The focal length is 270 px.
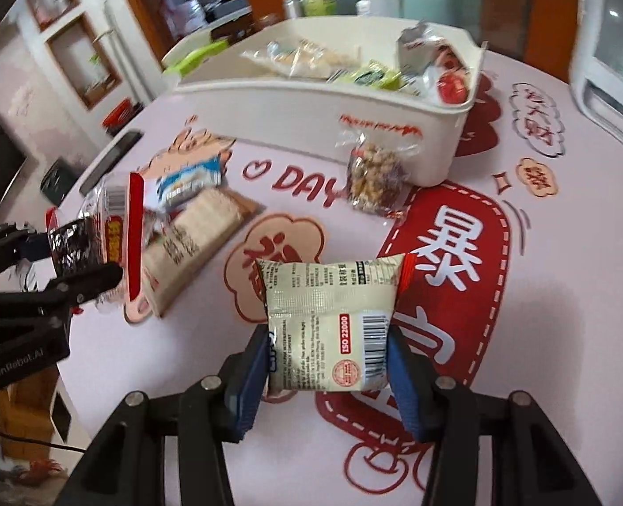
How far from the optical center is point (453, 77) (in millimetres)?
171

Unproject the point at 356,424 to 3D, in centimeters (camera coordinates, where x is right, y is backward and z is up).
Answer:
(2.6, -13.6, -10.2)

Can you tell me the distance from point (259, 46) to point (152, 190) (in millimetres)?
258

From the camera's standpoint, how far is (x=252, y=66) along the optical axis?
1.047ft

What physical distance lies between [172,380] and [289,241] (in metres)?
0.143

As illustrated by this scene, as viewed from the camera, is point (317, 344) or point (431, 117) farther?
point (431, 117)

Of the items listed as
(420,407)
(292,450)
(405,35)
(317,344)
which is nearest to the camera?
(420,407)

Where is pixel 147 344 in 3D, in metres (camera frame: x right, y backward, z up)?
(-0.140, -0.190, -0.076)

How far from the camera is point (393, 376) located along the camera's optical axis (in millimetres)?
88

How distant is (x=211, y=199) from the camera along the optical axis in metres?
0.231

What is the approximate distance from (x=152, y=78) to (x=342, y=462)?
1.704m

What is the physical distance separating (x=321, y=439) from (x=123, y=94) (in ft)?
5.742

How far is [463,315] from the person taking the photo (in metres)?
0.152

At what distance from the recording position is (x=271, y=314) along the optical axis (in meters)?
0.111

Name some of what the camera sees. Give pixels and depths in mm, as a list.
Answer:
- red label (344, 333): 105 mm
- long beige paper-wrapped bar (194, 239): 212 mm
- white rectangular plastic bin (309, 111): 190 mm

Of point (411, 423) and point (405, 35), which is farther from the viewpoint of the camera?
point (405, 35)

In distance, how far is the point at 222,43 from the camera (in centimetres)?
41.9

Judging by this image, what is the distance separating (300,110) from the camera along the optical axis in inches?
7.67
